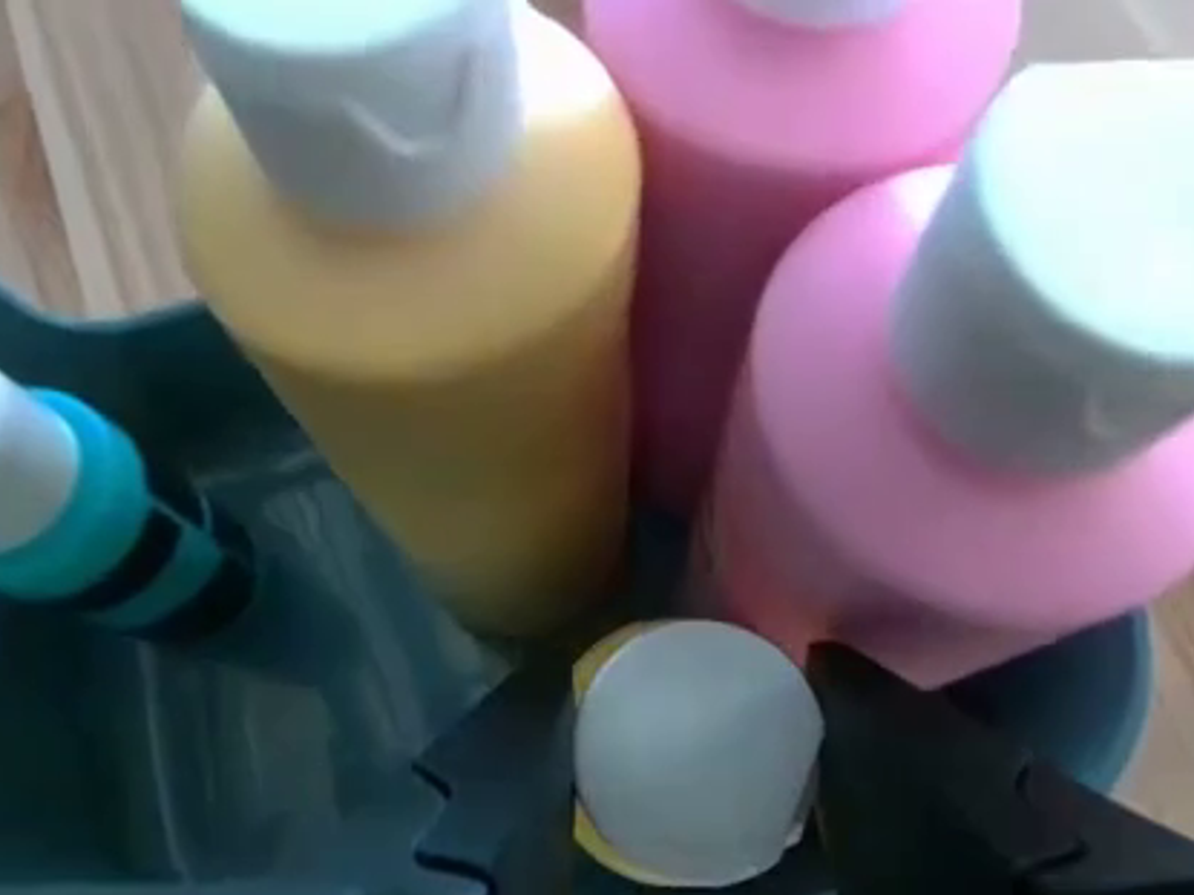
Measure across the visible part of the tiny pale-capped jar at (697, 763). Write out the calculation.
True span: about 2.7 cm
Endpoints: (697, 620), (697, 887)
Span in the image = 887 - 620 = 267 px
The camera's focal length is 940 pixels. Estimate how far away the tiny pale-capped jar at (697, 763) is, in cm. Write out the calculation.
Distance = focal length * true span / span in the image = 940 * 2.7 / 267 = 9.5 cm
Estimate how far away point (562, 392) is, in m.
0.105
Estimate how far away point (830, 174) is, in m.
0.099
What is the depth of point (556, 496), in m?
0.134
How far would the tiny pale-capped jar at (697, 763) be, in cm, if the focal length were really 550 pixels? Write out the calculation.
Distance = focal length * true span / span in the image = 550 * 2.7 / 267 = 5.6 cm
